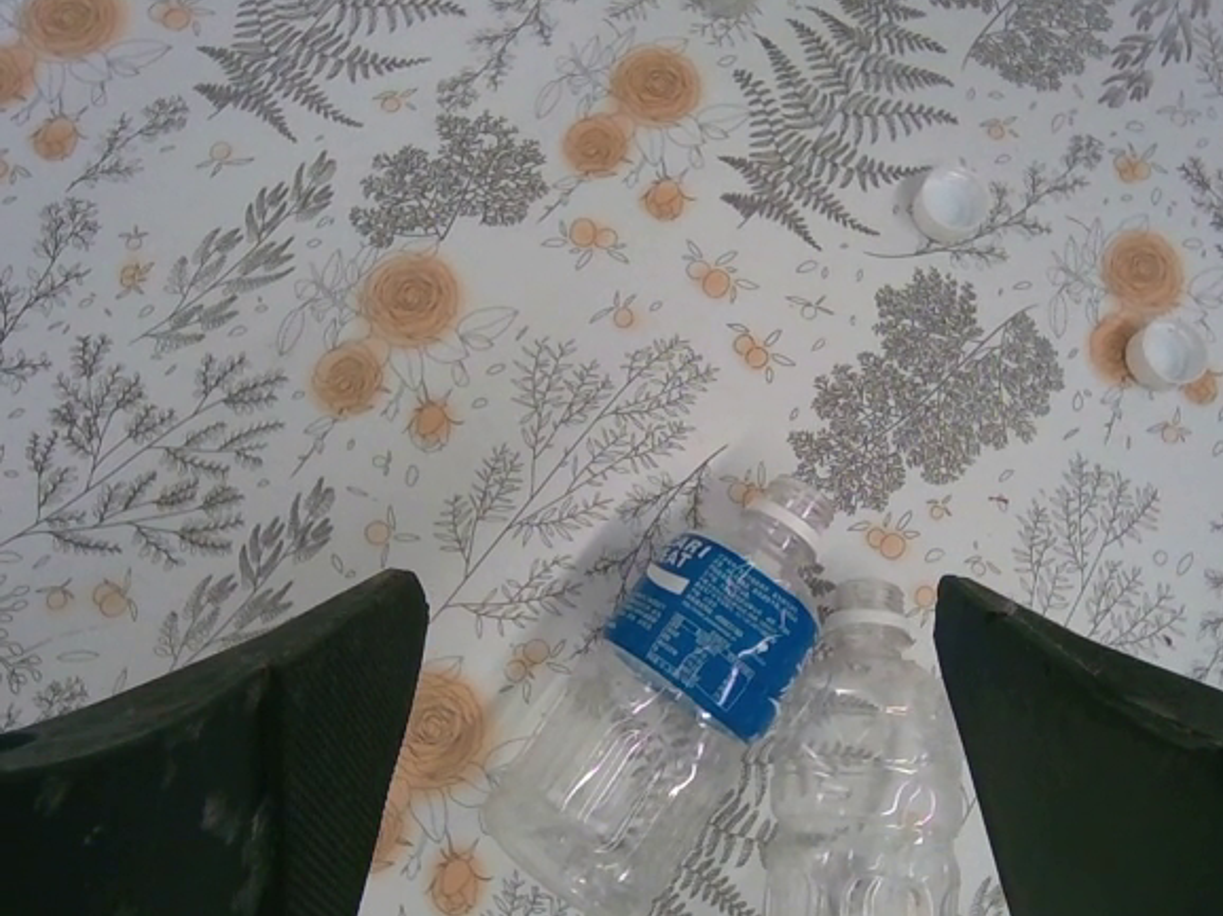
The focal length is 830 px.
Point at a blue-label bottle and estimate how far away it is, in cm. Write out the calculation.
Position in the image: (709, 654)
Opposite edges: (546, 888), (812, 490)
Apparent size = sqrt((812 - 546)^2 + (888 - 490)^2) = 479 px
Actual size ≈ 16.5 cm
Depth = focal length * actual size / apparent size = 830 * 16.5 / 479 = 28.6 cm
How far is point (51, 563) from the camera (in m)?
0.311
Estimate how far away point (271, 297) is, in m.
0.338
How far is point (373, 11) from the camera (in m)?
0.367
